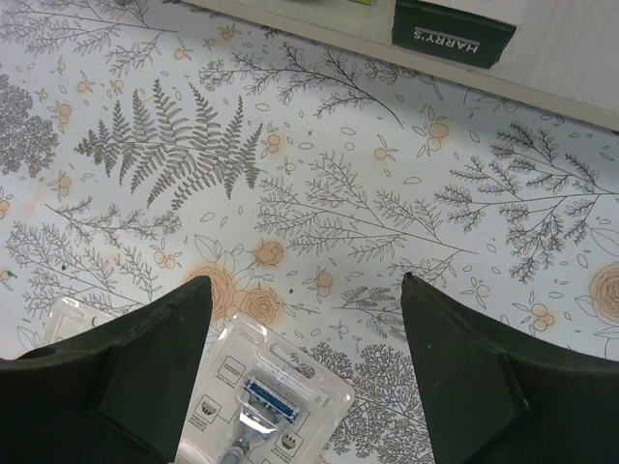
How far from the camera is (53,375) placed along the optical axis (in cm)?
5.8

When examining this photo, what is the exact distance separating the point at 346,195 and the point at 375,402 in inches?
5.70

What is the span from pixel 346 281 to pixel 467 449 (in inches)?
7.10

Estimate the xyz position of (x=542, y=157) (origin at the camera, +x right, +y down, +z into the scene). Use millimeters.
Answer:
(154, -53, 250)

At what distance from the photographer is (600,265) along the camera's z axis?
0.241 m

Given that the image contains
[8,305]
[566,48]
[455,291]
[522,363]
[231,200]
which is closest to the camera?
[522,363]

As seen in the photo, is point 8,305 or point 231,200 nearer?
point 231,200

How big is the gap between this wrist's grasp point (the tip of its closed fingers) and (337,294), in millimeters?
122

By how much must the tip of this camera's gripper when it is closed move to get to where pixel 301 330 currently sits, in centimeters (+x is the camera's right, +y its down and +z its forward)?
(-0.5, 4.8, 12.1)

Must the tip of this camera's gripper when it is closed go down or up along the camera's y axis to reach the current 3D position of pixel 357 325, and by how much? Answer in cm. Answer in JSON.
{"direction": "down", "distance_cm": 4.3}

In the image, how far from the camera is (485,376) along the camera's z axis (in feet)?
0.260

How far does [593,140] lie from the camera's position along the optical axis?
24.5 cm

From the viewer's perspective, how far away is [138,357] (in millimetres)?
86

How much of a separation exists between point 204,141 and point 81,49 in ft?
0.453

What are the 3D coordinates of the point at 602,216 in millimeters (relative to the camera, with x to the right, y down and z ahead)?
(189, -13, 243)

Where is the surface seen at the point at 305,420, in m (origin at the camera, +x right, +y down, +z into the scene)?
(-0.003, 0.129, 0.264)

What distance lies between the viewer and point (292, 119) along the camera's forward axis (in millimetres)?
279

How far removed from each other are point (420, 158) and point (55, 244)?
0.293 metres

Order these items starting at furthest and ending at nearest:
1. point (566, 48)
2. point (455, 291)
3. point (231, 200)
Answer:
1. point (231, 200)
2. point (455, 291)
3. point (566, 48)

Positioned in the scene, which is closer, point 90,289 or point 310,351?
point 310,351

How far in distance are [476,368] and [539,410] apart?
23 millimetres

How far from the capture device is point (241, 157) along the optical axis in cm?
28.4

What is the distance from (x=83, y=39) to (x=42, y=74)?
0.047m

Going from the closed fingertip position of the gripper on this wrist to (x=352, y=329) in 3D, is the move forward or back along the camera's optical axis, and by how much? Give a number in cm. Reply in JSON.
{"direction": "forward", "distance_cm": 11.6}

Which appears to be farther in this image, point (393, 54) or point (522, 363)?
point (393, 54)

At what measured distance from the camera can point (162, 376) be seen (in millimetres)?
100

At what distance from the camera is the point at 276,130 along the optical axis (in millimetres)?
281
